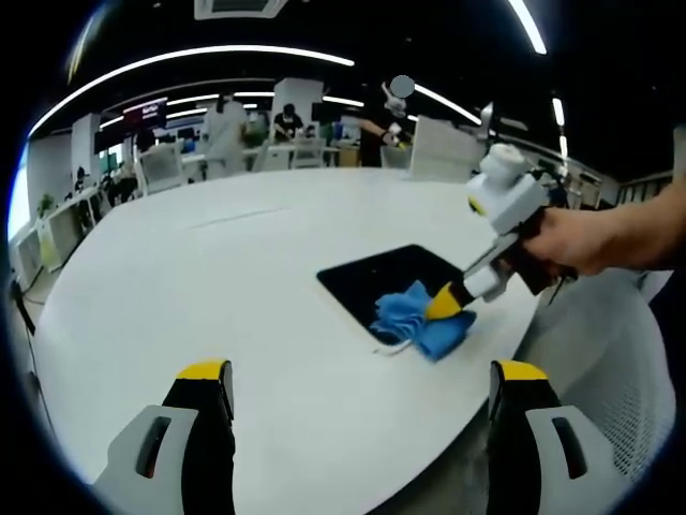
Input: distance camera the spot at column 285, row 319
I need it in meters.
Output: About 0.249 meters.
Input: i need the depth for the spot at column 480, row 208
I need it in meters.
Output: About 0.193 meters.
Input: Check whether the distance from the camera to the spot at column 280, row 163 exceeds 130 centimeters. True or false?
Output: True.
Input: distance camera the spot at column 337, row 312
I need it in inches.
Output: About 10.6 inches.
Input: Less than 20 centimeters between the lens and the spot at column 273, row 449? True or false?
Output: True.
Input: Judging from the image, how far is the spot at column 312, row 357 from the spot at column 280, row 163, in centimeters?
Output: About 309.6 centimeters.
